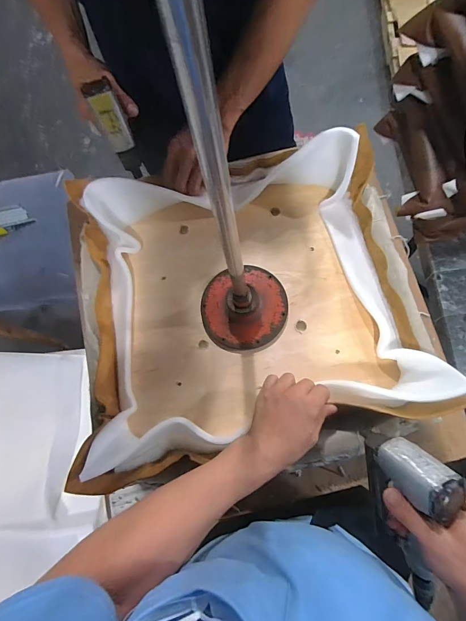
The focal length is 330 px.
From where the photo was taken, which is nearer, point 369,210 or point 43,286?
point 369,210

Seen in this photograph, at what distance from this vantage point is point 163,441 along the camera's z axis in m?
0.473

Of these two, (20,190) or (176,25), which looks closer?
(176,25)

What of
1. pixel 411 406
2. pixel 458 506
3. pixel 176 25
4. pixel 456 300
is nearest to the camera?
pixel 176 25

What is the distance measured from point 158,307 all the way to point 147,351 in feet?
0.263

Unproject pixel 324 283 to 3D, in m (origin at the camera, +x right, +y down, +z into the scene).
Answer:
(0.162, -0.044, 0.577)

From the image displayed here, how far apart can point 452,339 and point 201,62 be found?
91.3 cm

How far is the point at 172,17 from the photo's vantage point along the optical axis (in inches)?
6.39

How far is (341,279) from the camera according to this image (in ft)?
1.891

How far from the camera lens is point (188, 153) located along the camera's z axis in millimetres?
564

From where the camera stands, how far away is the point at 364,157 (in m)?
0.569

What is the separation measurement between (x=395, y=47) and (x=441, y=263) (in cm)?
183.3

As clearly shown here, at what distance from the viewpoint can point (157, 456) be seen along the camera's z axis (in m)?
0.474

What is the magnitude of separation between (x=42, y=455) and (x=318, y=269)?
4.099 ft

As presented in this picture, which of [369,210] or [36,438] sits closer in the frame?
[369,210]

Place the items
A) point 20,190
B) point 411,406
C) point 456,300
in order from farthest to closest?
1. point 20,190
2. point 456,300
3. point 411,406

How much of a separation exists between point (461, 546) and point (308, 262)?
0.446 meters

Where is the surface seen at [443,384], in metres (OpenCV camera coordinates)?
(0.297, 0.106, 0.438)

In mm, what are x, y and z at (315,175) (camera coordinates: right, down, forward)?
(147, -233, 598)

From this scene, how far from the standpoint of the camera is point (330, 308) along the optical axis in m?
0.560

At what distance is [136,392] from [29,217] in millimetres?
888

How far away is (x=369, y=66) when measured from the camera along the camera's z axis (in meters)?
2.243

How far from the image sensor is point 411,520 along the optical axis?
326 millimetres
